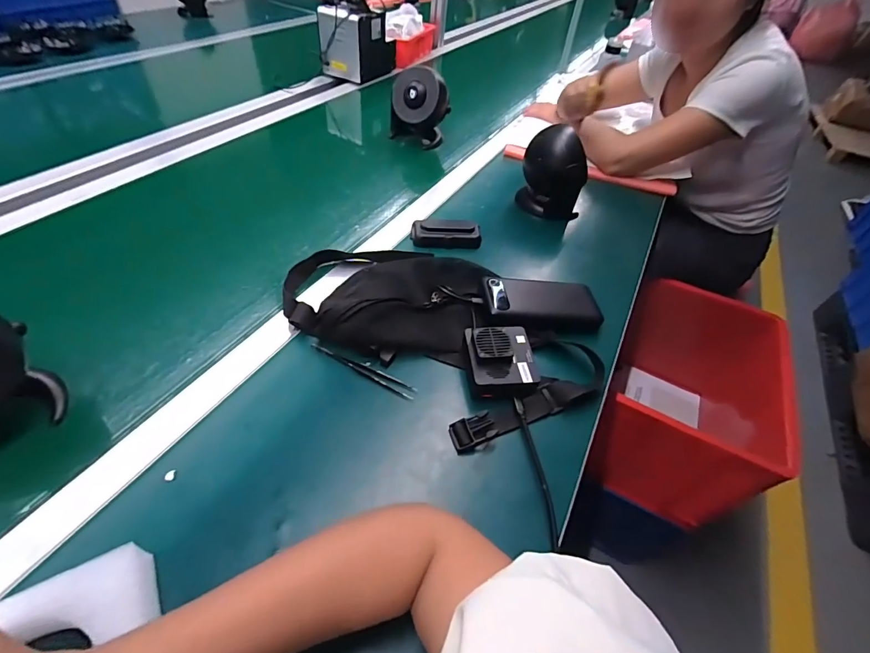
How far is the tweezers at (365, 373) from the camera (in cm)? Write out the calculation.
Edges: (313, 343), (413, 395)
Physical size parallel to the image plane ≈ 12.5 cm
Size in the image = √((413 - 313)² + (395 - 343)²) = 113 px
Focal length ≈ 410 px
Distance = focal length · physical size / size in the image = 410 · 12.5 / 113 = 45.4 cm
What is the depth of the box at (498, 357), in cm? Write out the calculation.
Edges: (467, 374), (539, 374)
Physical size parallel to the image plane ≈ 8.0 cm
Size in the image = 539 - 467 = 72 px
Distance = focal length · physical size / size in the image = 410 · 8.0 / 72 = 45.6 cm
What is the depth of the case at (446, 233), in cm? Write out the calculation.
Edges: (410, 232), (481, 236)
Physical size parallel to the image plane ≈ 10.9 cm
Size in the image = √((481 - 410)² + (236 - 232)²) = 71 px
Distance = focal length · physical size / size in the image = 410 · 10.9 / 71 = 62.9 cm
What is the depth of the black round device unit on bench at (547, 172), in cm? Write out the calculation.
Edges: (554, 124), (554, 220)
Physical size parallel to the image plane ≈ 16.4 cm
Size in the image = 220 - 124 = 96 px
Distance = focal length · physical size / size in the image = 410 · 16.4 / 96 = 70.0 cm
